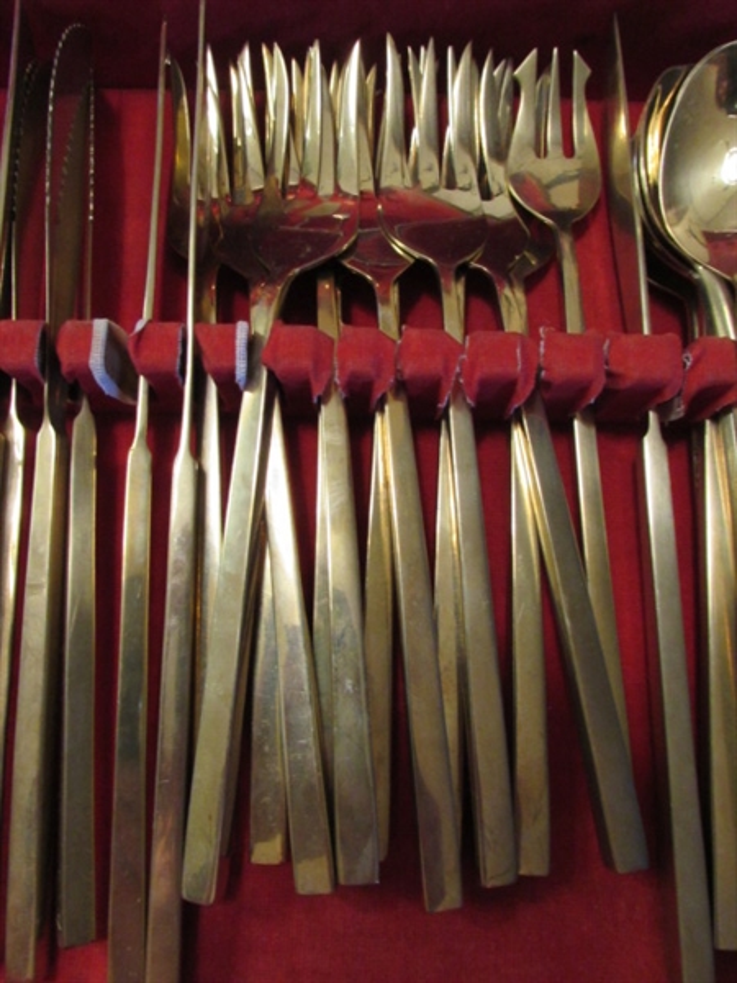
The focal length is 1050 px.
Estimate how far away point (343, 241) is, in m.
0.27
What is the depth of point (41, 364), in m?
0.23
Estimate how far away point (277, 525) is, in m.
0.23
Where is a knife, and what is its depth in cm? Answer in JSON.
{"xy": [77, 641], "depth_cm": 22.3}
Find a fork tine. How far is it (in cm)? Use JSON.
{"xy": [392, 125], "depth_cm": 28.9}
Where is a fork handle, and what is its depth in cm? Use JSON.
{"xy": [585, 657], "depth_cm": 22.6}
